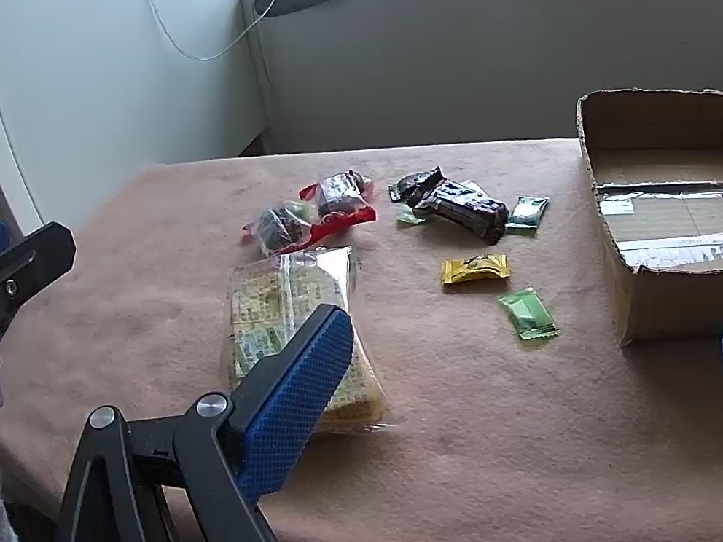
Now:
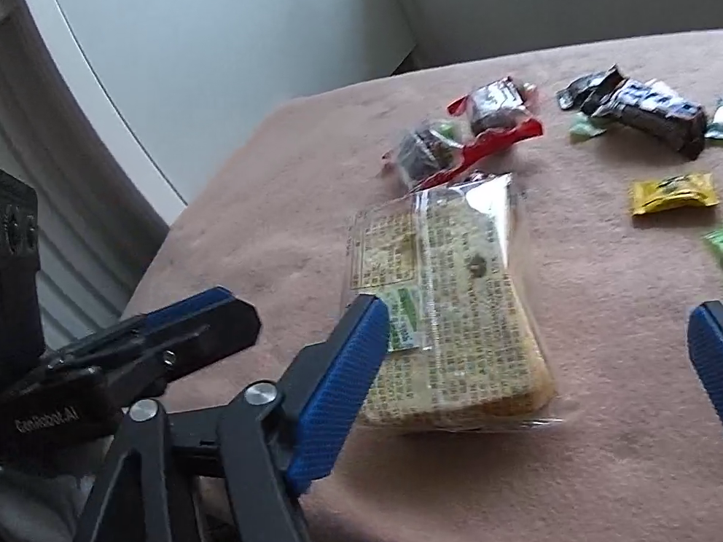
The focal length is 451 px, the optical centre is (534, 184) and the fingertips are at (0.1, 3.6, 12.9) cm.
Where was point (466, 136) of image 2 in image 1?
[314, 217]
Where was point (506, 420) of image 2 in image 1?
[352, 423]
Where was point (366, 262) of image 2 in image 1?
[242, 306]
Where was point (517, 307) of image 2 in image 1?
[357, 341]
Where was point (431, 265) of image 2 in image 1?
[292, 309]
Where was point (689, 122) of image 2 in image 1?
[491, 215]
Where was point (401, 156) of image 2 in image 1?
[260, 229]
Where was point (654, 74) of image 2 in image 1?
[469, 176]
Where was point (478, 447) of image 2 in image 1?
[331, 449]
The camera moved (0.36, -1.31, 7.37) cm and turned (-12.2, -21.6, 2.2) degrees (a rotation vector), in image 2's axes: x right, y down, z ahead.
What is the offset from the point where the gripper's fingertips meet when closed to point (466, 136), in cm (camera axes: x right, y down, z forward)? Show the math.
Match in image 1: (314, 217)
Lens distortion: too large to triangulate
Depth by eye ≈ 31.4 cm
Right of the camera = (x − centre x) × depth ÷ focal length = (466 − 534) × 31.4 ÷ 451 = -4.7 cm
Down from the camera = (y − centre y) × depth ÷ focal length = (136 − 184) × 31.4 ÷ 451 = -3.3 cm
From the fingertips = (right, down, depth) − fingertips = (-4.7, -3.3, 31.4) − (0.1, 3.6, 12.9) = (-4.8, -6.9, 18.5) cm
Between the fingers? no
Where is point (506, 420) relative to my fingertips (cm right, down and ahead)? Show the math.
Match in image 1: (352, 423)
Lens distortion: too large to triangulate
Depth by eye ≈ 15.2 cm
Right of the camera ≈ -1.1 cm
Down from the camera ≈ 8.9 cm
From the fingertips = (right, down, depth) − fingertips = (-1.1, 8.9, 15.2) − (0.1, 3.6, 12.9) = (-1.2, 5.3, 2.3) cm
Between the fingers? no
